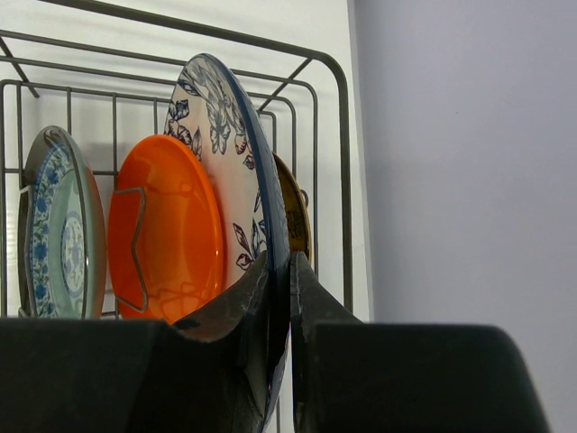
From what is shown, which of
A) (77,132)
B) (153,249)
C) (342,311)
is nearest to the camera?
(342,311)

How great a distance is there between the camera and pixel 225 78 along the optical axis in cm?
15.7

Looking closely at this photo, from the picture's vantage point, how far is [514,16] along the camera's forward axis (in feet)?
0.95

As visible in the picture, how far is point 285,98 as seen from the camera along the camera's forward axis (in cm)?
36.0

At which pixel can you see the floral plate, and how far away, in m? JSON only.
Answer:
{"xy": [226, 135], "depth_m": 0.170}

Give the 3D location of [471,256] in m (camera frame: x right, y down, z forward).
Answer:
(0.170, 0.041, 0.342)

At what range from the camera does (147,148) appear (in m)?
0.22

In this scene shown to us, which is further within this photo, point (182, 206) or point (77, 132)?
point (77, 132)

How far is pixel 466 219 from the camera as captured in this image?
34.4cm

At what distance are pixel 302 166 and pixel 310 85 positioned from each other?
8.9 cm

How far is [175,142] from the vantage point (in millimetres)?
200

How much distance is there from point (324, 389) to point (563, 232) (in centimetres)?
31.6

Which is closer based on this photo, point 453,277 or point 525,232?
point 525,232

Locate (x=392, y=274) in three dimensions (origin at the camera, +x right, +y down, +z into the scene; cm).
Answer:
(11.8, 7.4, 43.4)

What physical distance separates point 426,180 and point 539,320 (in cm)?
16.5

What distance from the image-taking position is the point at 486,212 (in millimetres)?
325

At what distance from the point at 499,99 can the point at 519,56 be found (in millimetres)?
36

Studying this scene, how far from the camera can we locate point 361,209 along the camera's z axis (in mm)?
417

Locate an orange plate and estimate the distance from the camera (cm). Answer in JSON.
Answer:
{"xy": [172, 230], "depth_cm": 20.2}
